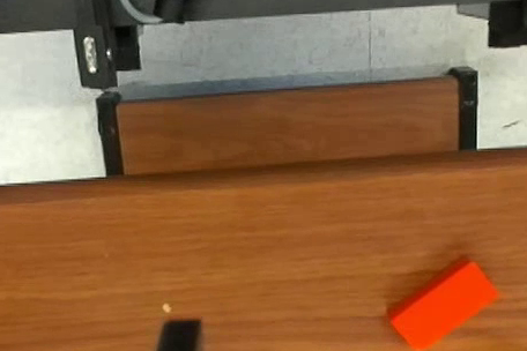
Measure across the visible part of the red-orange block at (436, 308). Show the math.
Actual size: about 6.1 cm
Endpoints: (400, 334), (484, 275)
Size in the image = sqrt((484 - 400)^2 + (334 - 275)^2) = 103 px
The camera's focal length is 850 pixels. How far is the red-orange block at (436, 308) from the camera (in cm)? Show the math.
Distance from the camera = focal length * actual size / size in the image = 850 * 6.1 / 103 = 50.3 cm
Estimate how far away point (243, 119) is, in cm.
112.3
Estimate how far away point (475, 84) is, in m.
1.170
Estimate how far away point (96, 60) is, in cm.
47.9
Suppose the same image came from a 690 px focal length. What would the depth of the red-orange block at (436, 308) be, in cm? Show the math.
Distance from the camera = focal length * actual size / size in the image = 690 * 6.1 / 103 = 40.9 cm
